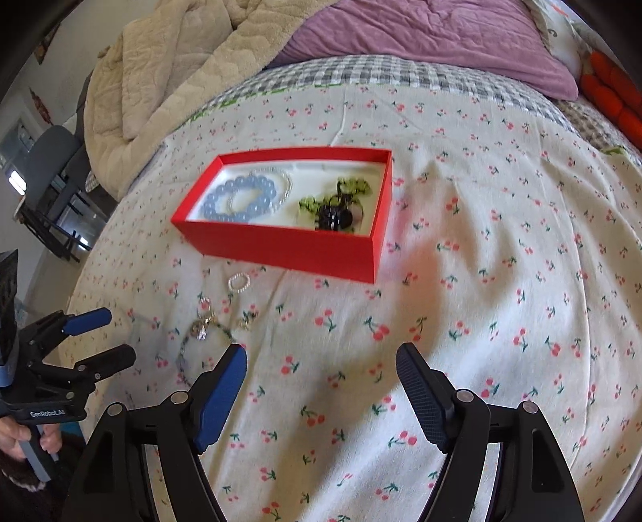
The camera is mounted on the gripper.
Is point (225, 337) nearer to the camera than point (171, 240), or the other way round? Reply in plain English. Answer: When point (171, 240) and point (225, 337) are compared by distance to the camera, the closer is point (225, 337).
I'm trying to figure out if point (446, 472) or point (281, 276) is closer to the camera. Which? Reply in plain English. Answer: The nearer to the camera, of point (446, 472) and point (281, 276), is point (446, 472).
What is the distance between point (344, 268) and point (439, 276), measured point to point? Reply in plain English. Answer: Measured in 3D, the distance from point (344, 268) to point (439, 276) is 6.8 centimeters.
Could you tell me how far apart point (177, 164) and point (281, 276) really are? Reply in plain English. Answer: The distance separating point (177, 164) and point (281, 276) is roughly 34.9 centimeters.
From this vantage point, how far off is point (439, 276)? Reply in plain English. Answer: Measured from the camera, point (439, 276) is 16.1 centimeters away.
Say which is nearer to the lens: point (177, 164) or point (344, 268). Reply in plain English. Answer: From the camera's viewpoint, the closer of point (177, 164) and point (344, 268) is point (344, 268).
